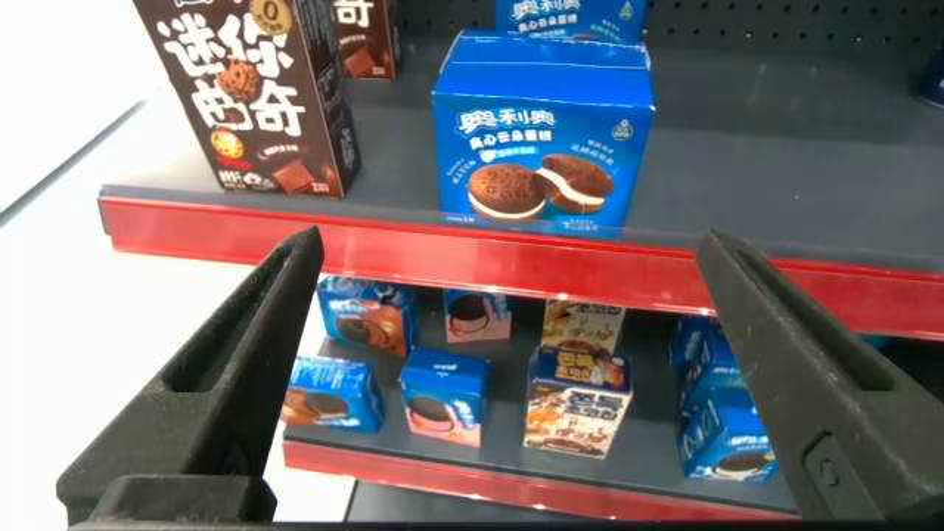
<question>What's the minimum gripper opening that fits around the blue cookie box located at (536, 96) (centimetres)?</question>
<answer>11.0 centimetres</answer>
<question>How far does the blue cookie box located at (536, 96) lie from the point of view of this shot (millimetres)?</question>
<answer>245 millimetres</answer>
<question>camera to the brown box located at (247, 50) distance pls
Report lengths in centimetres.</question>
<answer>27.3 centimetres</answer>
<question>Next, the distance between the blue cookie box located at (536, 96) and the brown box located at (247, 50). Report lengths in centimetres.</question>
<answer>16.6 centimetres</answer>
